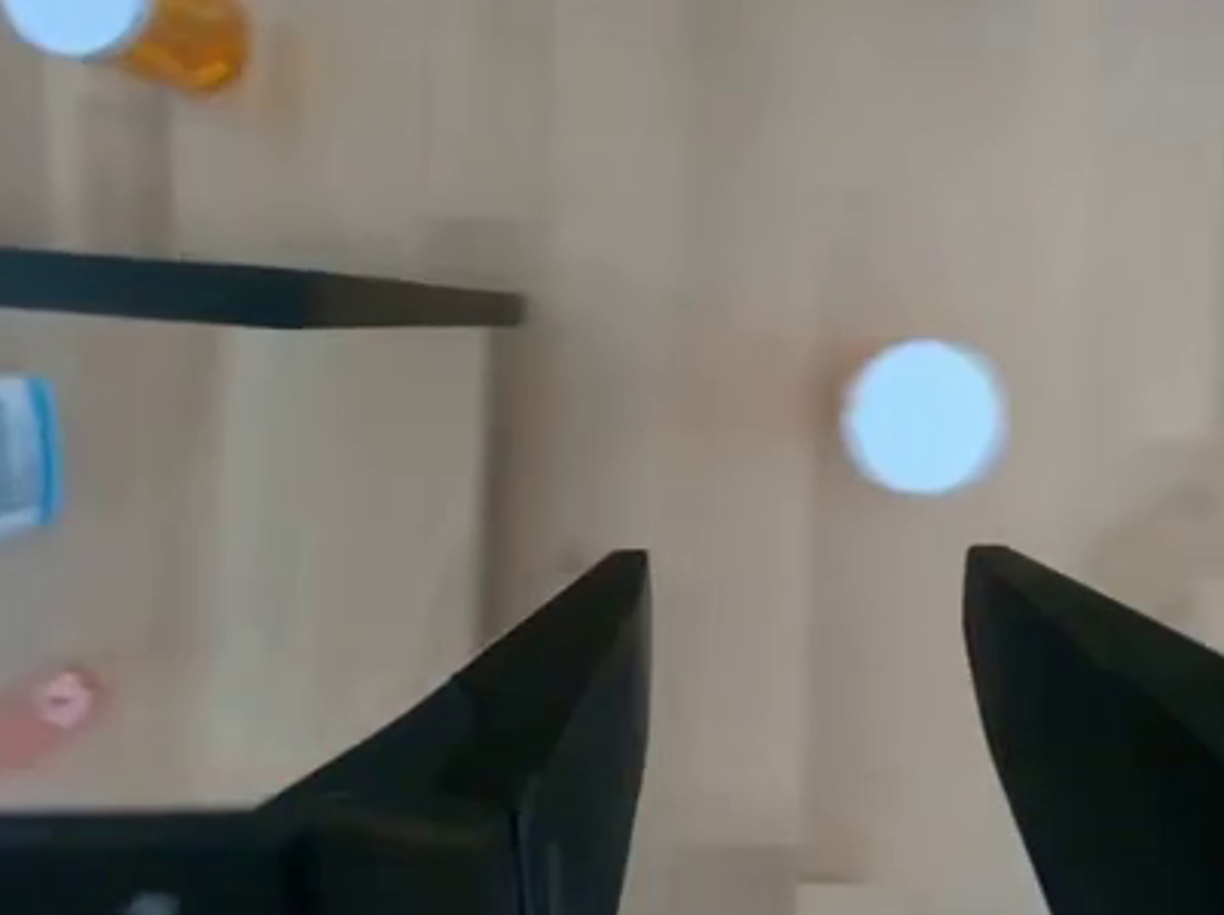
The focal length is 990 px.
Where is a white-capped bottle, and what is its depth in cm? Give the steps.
Position in the image: (920, 416)
Opposite edges: (840, 416), (1005, 416)
Size in the image = 1005 - 840 = 165 px
True size ≈ 4.8 cm
Distance = focal length * true size / size in the image = 990 * 4.8 / 165 = 28.8 cm
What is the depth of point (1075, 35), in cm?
33.6
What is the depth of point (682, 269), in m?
0.35
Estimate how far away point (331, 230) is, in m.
0.36
